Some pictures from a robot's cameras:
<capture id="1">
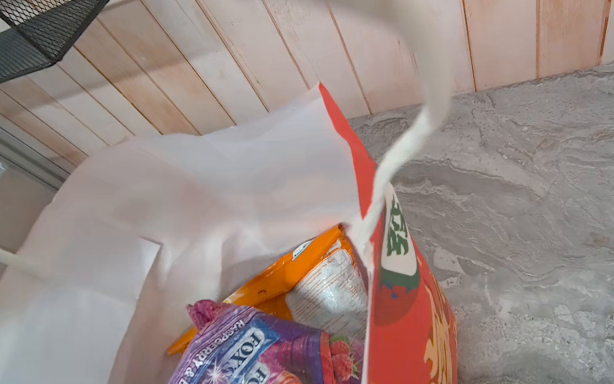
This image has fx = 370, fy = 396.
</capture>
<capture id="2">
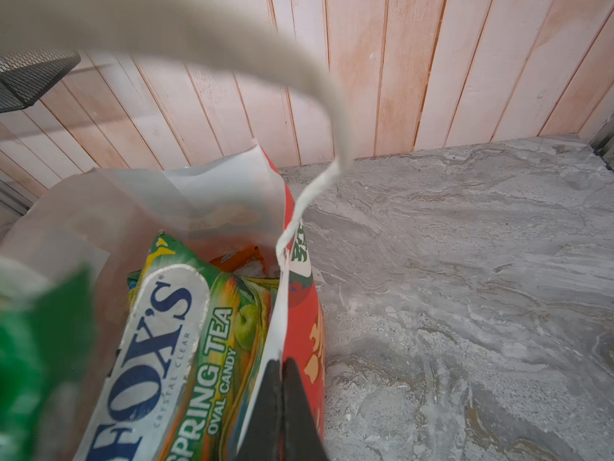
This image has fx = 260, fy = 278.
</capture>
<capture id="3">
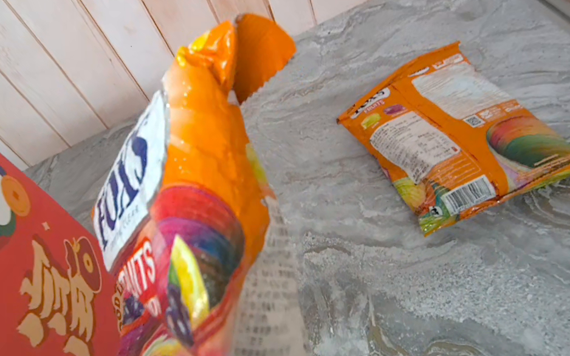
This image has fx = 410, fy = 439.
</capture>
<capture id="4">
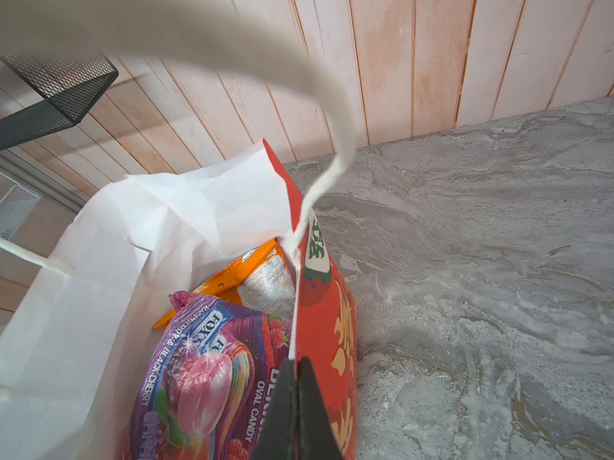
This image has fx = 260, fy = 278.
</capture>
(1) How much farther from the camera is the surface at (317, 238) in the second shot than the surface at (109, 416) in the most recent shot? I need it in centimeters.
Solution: 24.2 centimetres
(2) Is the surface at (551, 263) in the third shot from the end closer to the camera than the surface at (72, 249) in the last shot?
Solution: No
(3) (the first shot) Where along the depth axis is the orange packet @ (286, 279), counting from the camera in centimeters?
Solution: 24.9 centimetres
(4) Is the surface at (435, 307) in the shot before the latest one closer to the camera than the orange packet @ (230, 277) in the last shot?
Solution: No
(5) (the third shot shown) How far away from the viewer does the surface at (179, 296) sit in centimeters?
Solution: 8.2 centimetres
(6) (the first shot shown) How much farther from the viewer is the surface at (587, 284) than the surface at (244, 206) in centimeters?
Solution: 5.5 centimetres
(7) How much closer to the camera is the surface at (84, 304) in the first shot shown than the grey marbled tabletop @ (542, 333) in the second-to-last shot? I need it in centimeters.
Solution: 10.6 centimetres
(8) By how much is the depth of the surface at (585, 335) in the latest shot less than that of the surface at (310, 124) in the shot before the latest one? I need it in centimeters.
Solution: 19.4 centimetres
